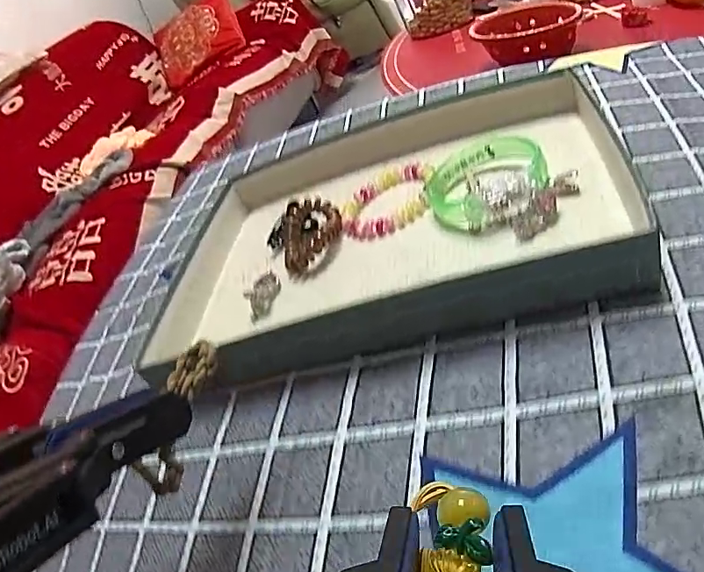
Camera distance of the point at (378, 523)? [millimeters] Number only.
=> 198
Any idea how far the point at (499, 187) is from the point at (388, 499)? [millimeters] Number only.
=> 182
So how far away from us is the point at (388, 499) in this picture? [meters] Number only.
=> 0.204
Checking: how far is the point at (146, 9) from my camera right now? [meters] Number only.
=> 2.638
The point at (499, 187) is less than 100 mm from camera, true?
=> No
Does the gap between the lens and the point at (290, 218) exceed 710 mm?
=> No
